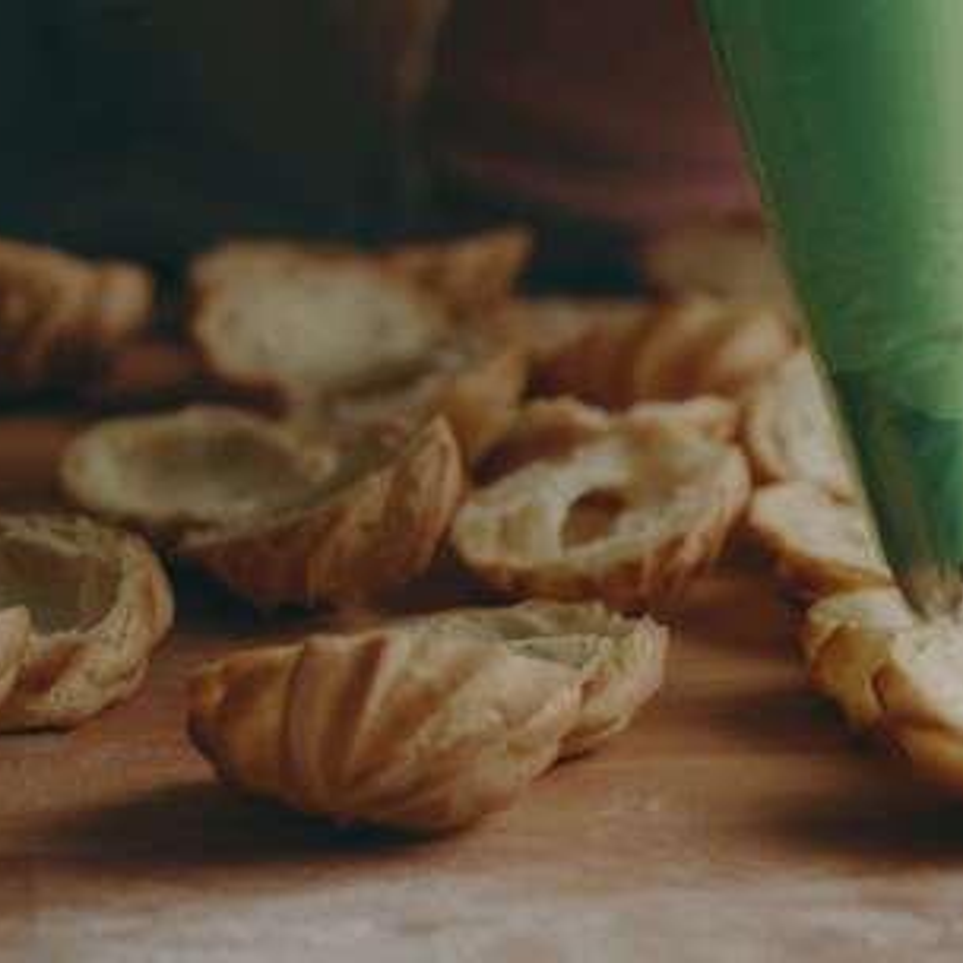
Measured from the camera, the golden brown pastry at (277,498) is 26.9 inches away.
Between the point at (7,112) and the baked pastry crust at (384,727), the distance is 13.2 inches.
In camera coordinates, the baked pastry crust at (384,727) has a depth of 22.0 inches.
Seen from the camera, the point at (7,112) lies further off than the point at (888,159) by about 12.1 inches.
The golden brown pastry at (277,498) and the point at (369,825) are 5.1 inches apart.
